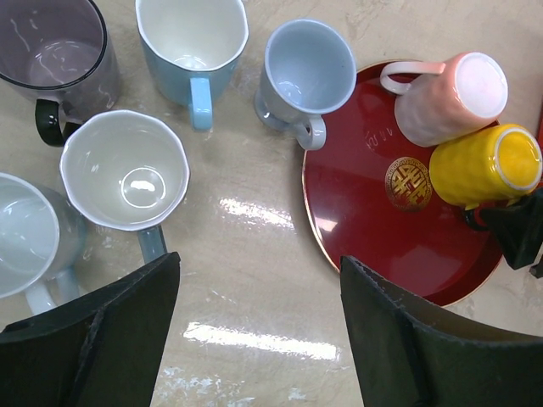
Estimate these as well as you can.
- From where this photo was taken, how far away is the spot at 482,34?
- 47.1 centimetres
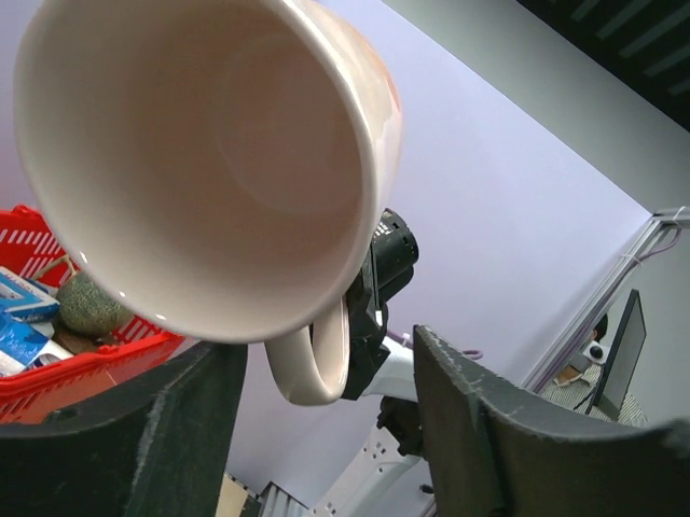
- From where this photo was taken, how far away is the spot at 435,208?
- 81.6 centimetres
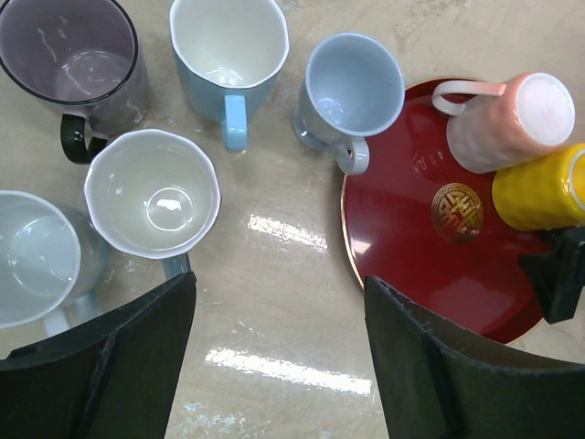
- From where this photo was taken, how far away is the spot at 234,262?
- 34.5 centimetres
